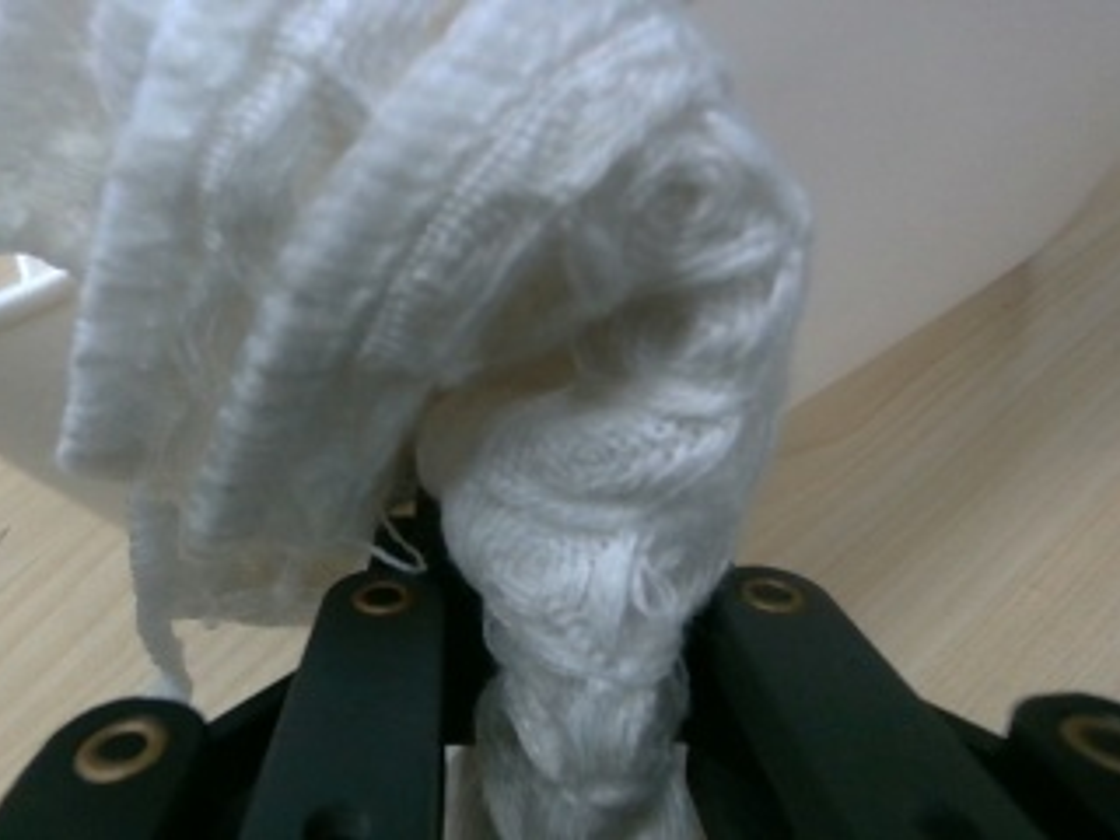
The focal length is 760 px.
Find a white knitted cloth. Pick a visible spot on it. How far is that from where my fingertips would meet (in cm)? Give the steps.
Where the fingertips would meet: at (533, 471), depth ≈ 11.4 cm
White knitted cloth: at (428, 264), depth ≈ 5.9 cm
Forward = object depth - fingertip depth = 5.9 - 11.4 = -5.5 cm
Right of the fingertips ≈ -1.3 cm
Down from the fingertips ≈ -2.0 cm
Distance = √(forward² + right² + down²) = √((-5.5)² + (-1.3)² + (-2.0)²) = 6.0 cm
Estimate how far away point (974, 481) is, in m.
0.189
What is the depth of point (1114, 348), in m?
0.198
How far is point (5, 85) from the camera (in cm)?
6.9
